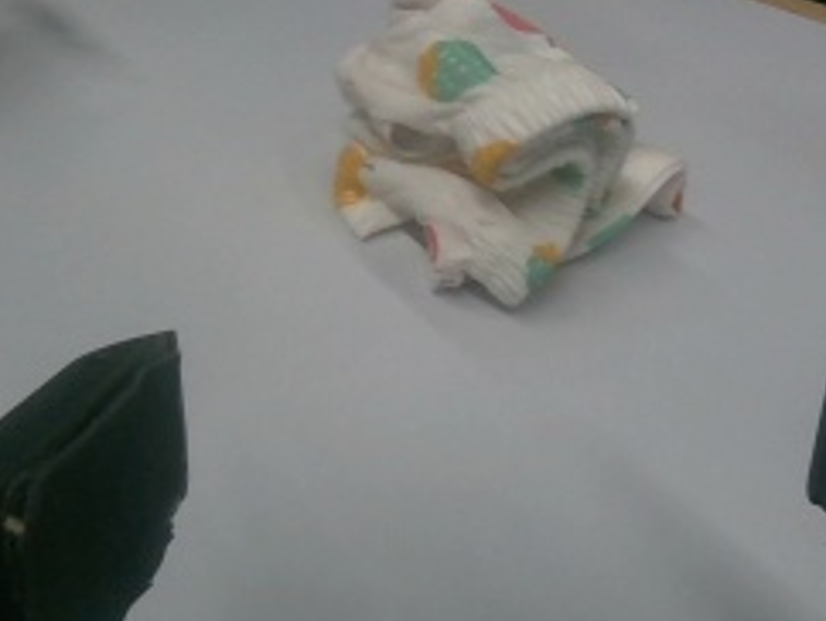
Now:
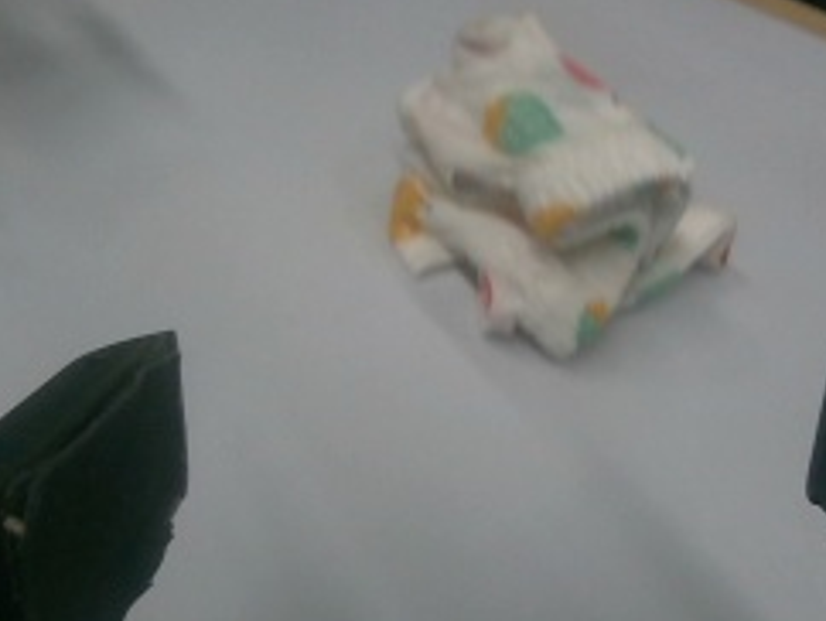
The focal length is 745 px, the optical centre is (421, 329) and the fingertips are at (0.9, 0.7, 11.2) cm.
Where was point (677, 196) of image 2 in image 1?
[619, 130]
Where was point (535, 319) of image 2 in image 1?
[482, 267]
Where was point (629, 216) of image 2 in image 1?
[571, 154]
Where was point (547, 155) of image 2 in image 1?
[481, 95]
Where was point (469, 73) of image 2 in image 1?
[401, 28]
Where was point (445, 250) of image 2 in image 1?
[391, 212]
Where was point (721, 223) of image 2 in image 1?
[671, 165]
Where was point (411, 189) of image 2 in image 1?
[354, 154]
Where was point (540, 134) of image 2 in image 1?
[474, 77]
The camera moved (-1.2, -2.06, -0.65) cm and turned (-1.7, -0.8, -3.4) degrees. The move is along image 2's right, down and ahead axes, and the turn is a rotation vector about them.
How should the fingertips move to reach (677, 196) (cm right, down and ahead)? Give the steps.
In image 1: (619, 130)
Lens distortion: small
Corrected for the turn = (619, 130) rotated by (1.7, 0.8, 3.4) degrees = (644, 118)
Parallax in y = 118 − 196 = -78 px
Pixels from centre = 118 − 329 = -211 px
Depth = (focal length × move down − pixels from centre × move ahead) ÷ parallax = (745 × (-2.06) − (-211) × (-0.65)) ÷ (-78) = (-1534.7 − 137.15) ÷ (-78) = -1671.85 ÷ (-78) = 21.4 cm
Right of the camera = (x − centre x) × depth ÷ focal length = (677 − 421) × 21.4 ÷ 745 = 7.4 cm
Down from the camera = (y − centre y) × depth ÷ focal length = (196 − 329) × 21.4 ÷ 745 = -3.8 cm
From the fingertips = (right, down, depth) − fingertips = (7.4, -3.8, 21.4) − (0.9, 0.7, 11.2) = (6.5, -4.5, 10.2) cm
If I closed now, would that point be between the fingertips? no
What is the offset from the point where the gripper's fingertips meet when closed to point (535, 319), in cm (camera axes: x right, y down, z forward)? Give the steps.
In image 1: (482, 267)
Lens distortion: small
Corrected for the turn = (482, 267) rotated by (1.7, 0.8, 3.4) degrees = (497, 249)
Parallax in y = 249 − 319 = -70 px
Pixels from centre = 249 − 329 = -80 px
Depth = (focal length × move down − pixels from centre × move ahead) ÷ parallax = (745 × (-2.06) − (-80) × (-0.65)) ÷ (-70) = (-1534.7 − 52) ÷ (-70) = -1586.7 ÷ (-70) = 22.7 cm
Right of the camera = (x − centre x) × depth ÷ focal length = (535 − 421) × 22.7 ÷ 745 = 3.5 cm
Down from the camera = (y − centre y) × depth ÷ focal length = (319 − 329) × 22.7 ÷ 745 = -0.3 cm
From the fingertips = (right, down, depth) − fingertips = (3.5, -0.3, 22.7) − (0.9, 0.7, 11.2) = (2.6, -1.0, 11.5) cm
If I closed now, would that point be between the fingertips? no
